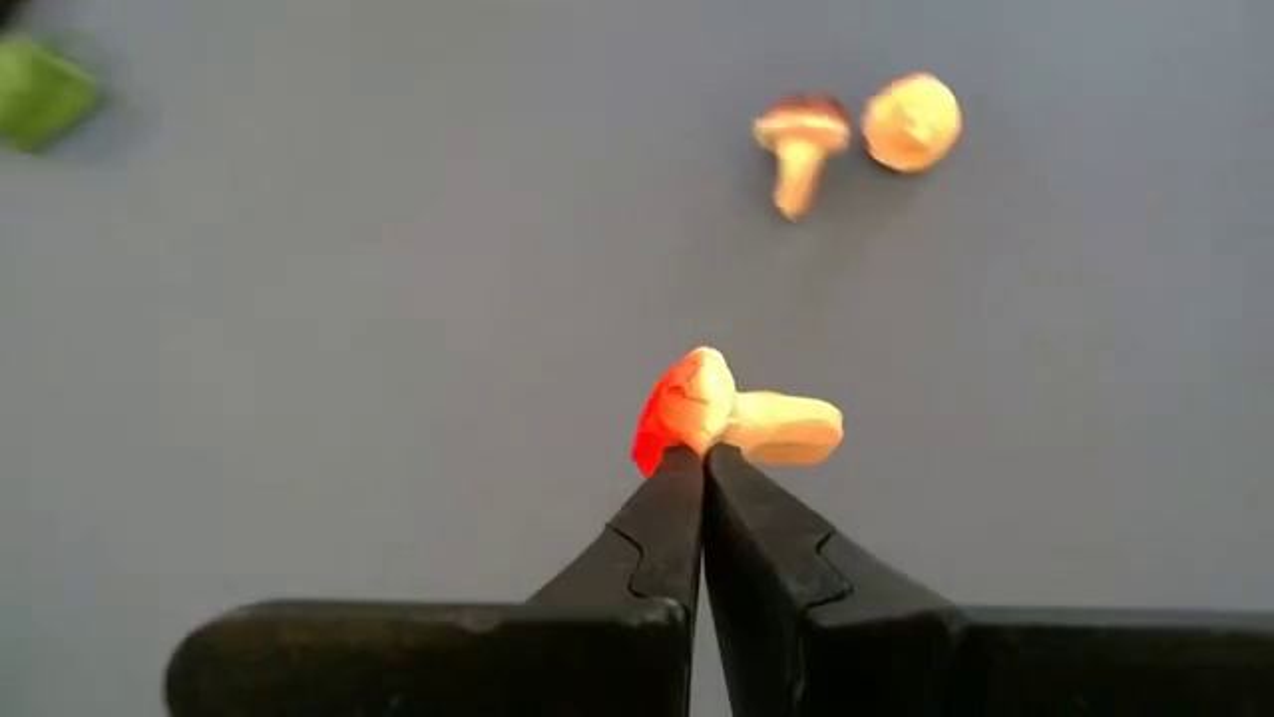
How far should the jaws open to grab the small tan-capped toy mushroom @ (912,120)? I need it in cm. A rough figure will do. The small tan-capped toy mushroom @ (912,120): about 3 centimetres.
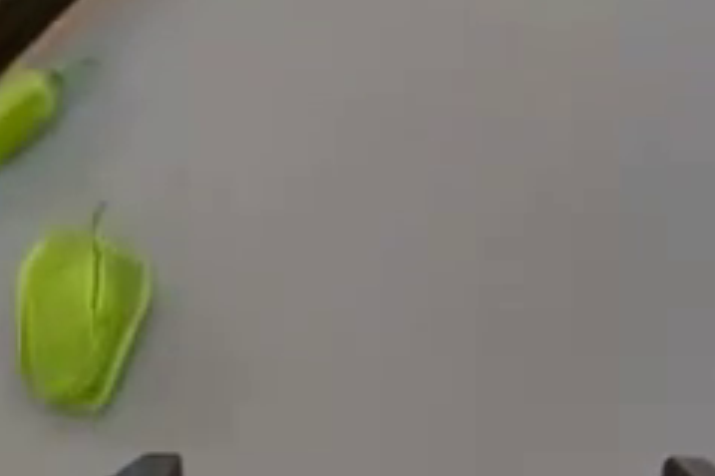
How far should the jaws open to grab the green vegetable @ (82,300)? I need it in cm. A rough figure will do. The green vegetable @ (82,300): about 3 centimetres.
